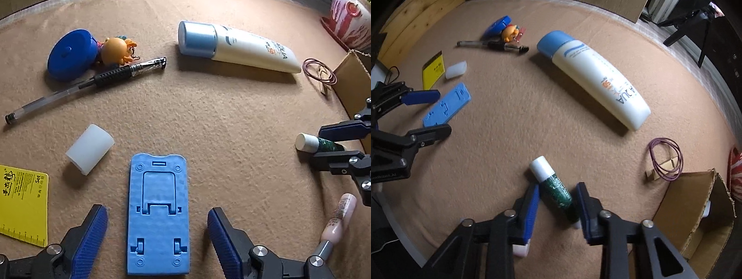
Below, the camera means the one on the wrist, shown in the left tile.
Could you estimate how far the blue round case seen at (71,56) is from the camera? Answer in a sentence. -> The blue round case seen at (71,56) is at a depth of 15.7 centimeters.
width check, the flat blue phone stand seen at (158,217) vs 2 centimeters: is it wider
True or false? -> True
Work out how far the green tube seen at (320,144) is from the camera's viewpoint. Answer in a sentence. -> In camera coordinates, the green tube seen at (320,144) has a depth of 14.6 centimeters.
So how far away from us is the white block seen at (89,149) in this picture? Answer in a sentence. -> The distance from the camera to the white block seen at (89,149) is 13.5 centimeters.
